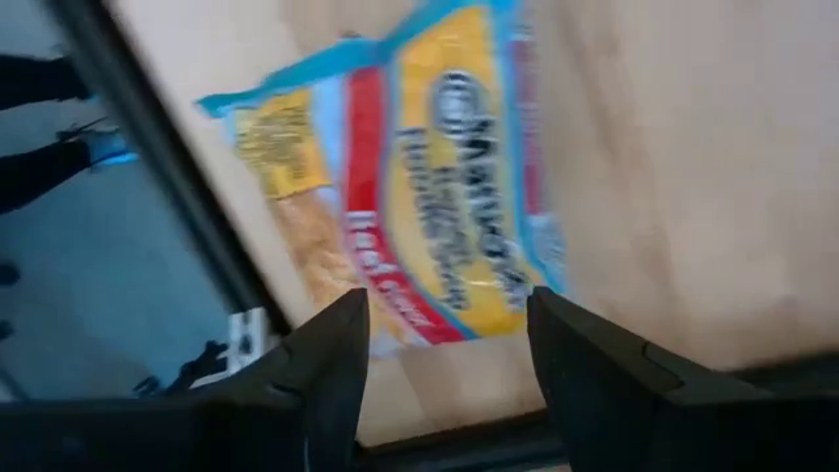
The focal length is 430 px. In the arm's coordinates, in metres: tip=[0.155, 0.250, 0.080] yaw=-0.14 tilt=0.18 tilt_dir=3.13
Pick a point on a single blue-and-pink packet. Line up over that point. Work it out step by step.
Single blue-and-pink packet: at (439, 215)
Spot straight below the gripper: (471, 234)
Gap right in the picture ≈ -0.011 m
Gap up in the picture ≈ 0.008 m
Picture right, in the arm's axes = (cos(yaw), sin(yaw)) = (cos(-0.14), sin(-0.14)) = (0.990, -0.140)
Picture up, in the arm's axes = (-sin(yaw), cos(yaw)) = (0.140, 0.990)
Move = gap right × picture right + gap up × picture up = -0.011 × (0.990, -0.140) + 0.008 × (0.140, 0.990) = (-0.010, 0.009) m
Target = tip + move = (0.155, 0.250) + (-0.010, 0.009) = (0.145, 0.259) m
Length of the move = √((-0.010)² + 0.009²) = 0.013 m
Lined up before the move (within 0.02 m)? 0.013 < 0.02, so yes
